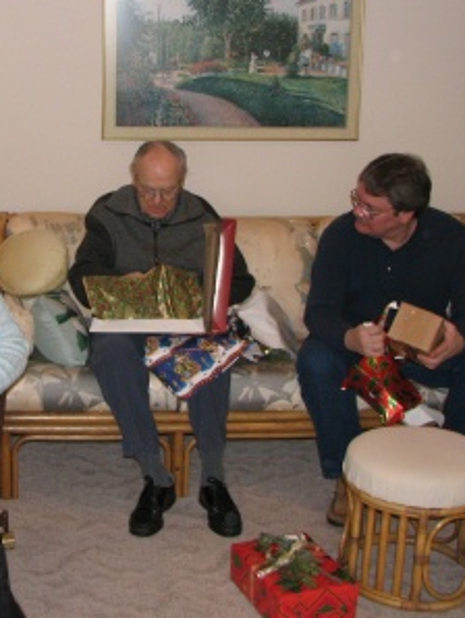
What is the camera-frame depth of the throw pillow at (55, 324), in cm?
300.2
